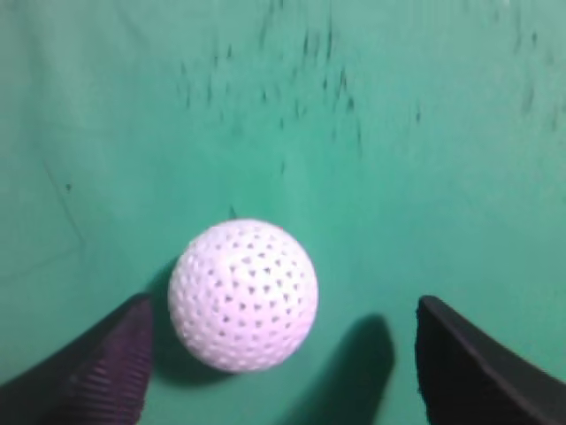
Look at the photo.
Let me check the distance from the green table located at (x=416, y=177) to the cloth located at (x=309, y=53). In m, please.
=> About 0.052 meters apart.
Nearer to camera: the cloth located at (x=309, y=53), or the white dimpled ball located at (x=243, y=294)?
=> The white dimpled ball is the nearer one.
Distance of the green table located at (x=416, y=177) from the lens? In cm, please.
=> About 13.8 centimeters.
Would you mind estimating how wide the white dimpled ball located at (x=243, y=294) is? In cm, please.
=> roughly 4.0 centimeters
